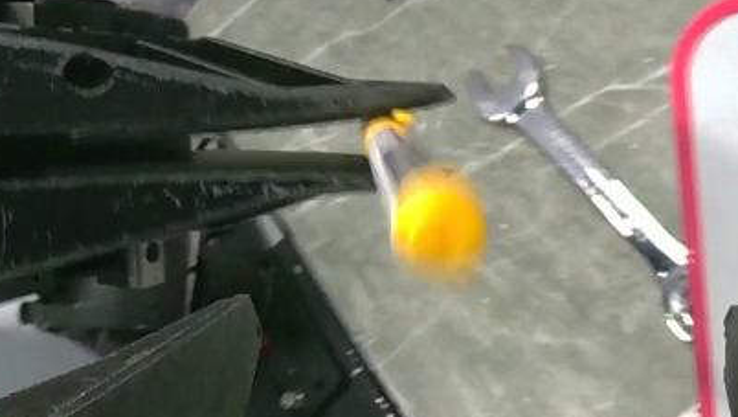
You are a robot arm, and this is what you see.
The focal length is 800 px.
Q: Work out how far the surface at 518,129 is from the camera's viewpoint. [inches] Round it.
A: 18 inches
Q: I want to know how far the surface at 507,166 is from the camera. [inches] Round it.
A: 18 inches
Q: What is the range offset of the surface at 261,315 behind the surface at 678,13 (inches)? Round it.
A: 5 inches
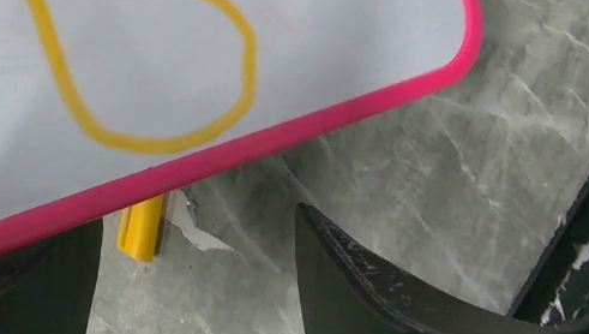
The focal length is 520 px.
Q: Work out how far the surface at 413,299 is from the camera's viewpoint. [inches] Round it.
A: 3 inches
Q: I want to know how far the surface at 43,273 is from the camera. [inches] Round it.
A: 4 inches
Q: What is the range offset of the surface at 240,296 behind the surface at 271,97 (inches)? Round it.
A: 3 inches
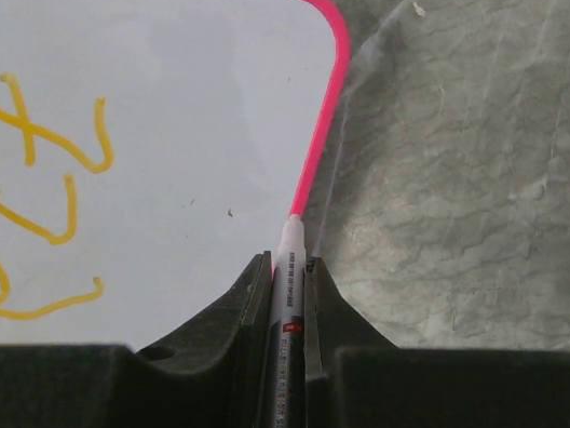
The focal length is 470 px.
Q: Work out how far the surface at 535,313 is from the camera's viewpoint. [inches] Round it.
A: 8 inches
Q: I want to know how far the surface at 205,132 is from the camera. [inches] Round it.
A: 9 inches
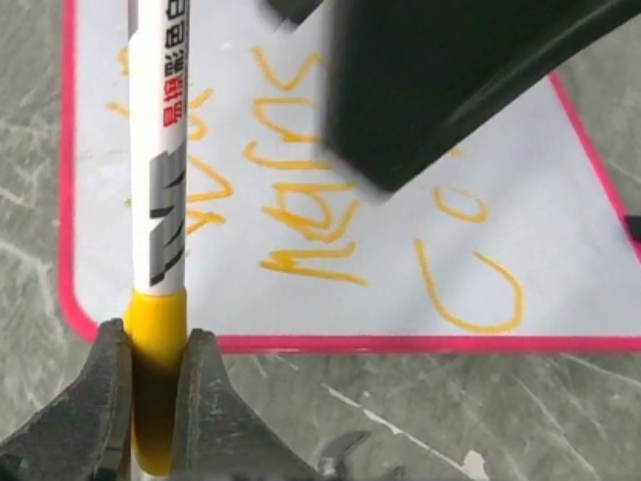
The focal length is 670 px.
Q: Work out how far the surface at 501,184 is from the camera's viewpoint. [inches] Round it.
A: 14 inches
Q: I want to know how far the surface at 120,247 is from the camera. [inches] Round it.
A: 10 inches
